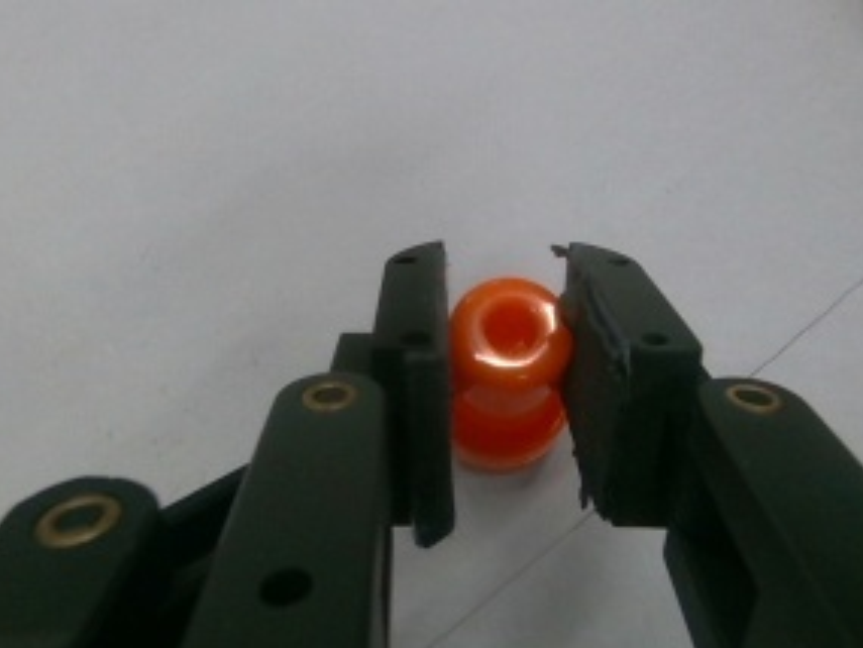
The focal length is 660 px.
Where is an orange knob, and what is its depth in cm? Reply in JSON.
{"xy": [510, 337], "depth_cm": 10.7}
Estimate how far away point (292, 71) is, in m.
0.156
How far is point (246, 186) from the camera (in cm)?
14.4
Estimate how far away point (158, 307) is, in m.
0.132
